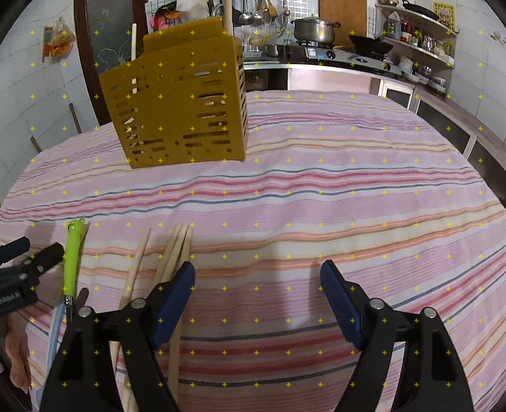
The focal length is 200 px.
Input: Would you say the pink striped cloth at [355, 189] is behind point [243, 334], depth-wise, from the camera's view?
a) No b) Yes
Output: b) Yes
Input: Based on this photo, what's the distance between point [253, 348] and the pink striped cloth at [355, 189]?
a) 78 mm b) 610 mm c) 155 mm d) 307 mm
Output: c) 155 mm
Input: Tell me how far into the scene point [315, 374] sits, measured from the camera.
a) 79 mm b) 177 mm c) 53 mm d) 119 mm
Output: a) 79 mm
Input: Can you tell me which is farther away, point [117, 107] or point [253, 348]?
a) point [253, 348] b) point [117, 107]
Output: b) point [117, 107]
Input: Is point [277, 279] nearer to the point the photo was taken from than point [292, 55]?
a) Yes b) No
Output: a) Yes
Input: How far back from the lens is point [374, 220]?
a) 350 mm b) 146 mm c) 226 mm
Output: b) 146 mm
